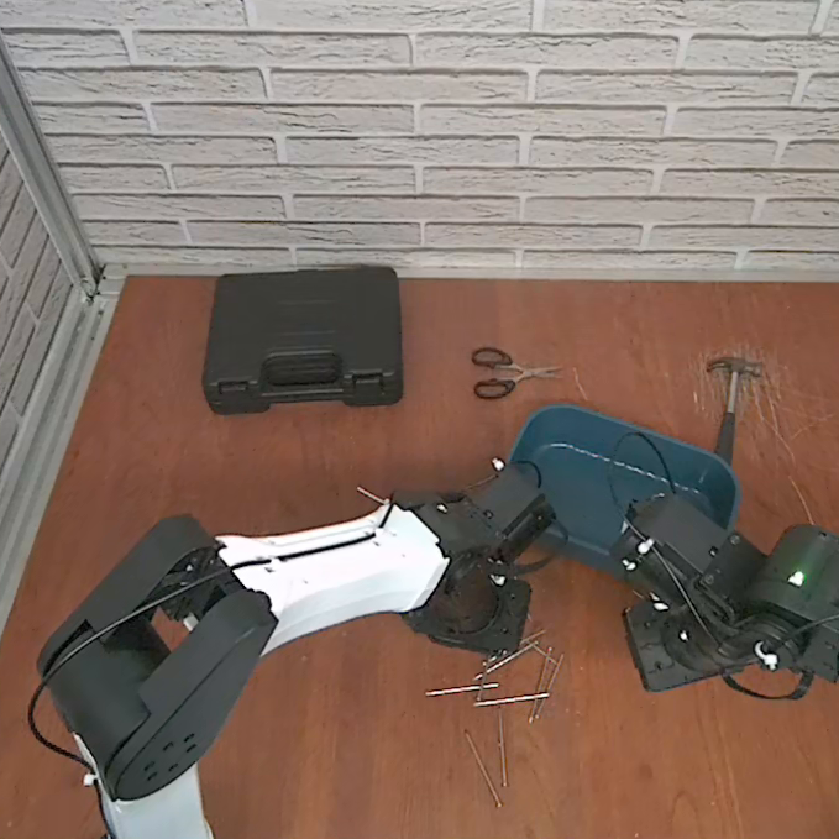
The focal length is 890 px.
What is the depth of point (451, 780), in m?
0.83
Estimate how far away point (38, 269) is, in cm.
115.6
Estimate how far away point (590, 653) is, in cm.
90.3
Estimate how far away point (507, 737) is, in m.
0.84
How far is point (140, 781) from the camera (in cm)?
46.9
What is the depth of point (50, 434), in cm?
109.4
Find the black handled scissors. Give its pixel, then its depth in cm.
(491, 387), 111.1 cm
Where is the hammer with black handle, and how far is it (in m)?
(737, 370), 1.122 m
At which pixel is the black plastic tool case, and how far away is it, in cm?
(278, 335), 110.5 cm
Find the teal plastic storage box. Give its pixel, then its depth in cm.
(596, 470), 104.1 cm
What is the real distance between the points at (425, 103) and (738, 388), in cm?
51.5
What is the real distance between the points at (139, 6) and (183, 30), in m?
0.05
